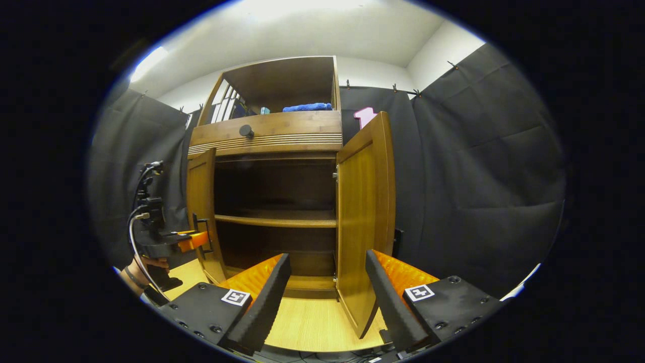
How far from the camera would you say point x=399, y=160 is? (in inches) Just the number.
39.6
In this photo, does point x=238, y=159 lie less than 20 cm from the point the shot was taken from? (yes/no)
no
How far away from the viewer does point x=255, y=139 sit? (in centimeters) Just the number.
47.5
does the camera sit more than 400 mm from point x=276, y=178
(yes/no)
yes
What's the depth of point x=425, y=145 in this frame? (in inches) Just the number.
37.5
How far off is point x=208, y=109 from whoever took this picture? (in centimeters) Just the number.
56.7
